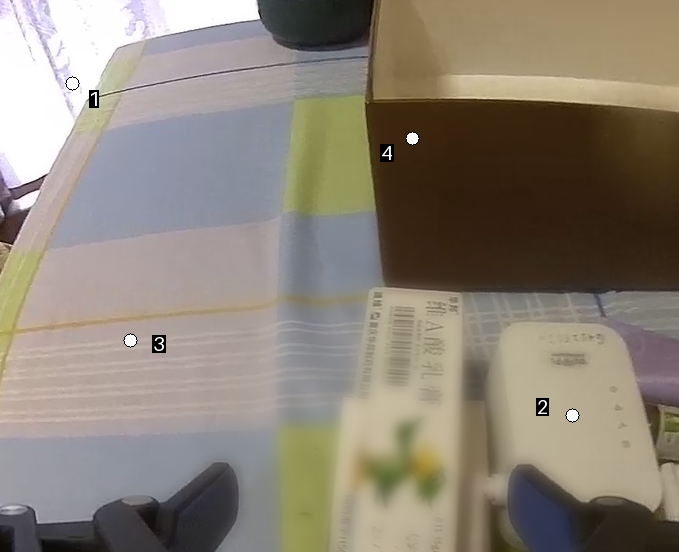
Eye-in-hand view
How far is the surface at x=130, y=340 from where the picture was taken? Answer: ~12.1 inches
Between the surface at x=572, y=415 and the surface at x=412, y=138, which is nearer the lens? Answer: the surface at x=572, y=415
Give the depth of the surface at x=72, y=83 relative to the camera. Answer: ~56.7 inches
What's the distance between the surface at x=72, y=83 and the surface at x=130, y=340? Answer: ~56.3 inches
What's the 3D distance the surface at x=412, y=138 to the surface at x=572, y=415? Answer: ~5.1 inches
